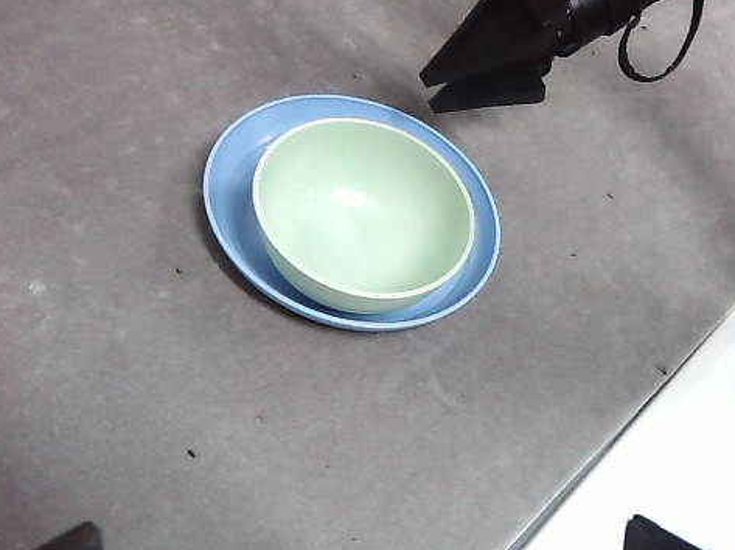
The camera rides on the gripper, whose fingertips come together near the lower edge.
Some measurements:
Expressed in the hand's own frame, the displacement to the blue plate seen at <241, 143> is 8.5 centimetres to the left, 4.6 centimetres up and 39.5 centimetres forward.
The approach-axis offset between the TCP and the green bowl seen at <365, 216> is 39.1 centimetres.
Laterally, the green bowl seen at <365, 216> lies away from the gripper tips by 0.1 centimetres to the left.
